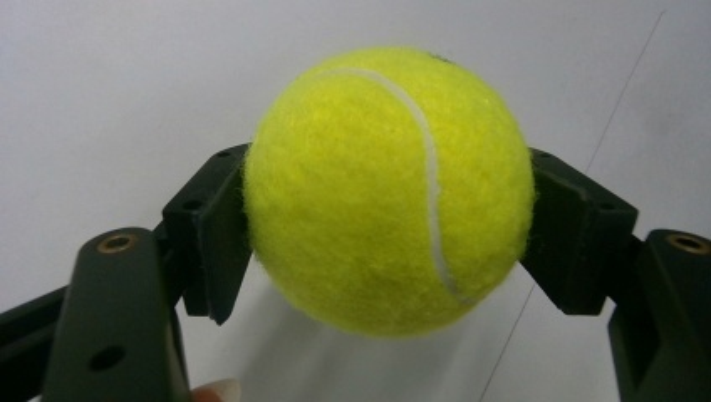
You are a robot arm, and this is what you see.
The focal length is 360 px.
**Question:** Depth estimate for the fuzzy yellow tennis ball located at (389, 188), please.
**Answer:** 0.072m.

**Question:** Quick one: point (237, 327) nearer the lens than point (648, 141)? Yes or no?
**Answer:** Yes.

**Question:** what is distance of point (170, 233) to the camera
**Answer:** 0.075m.

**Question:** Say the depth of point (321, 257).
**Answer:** 0.079m.

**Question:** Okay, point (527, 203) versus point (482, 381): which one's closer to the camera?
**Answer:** Point (527, 203).

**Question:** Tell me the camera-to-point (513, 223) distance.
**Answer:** 0.081m.

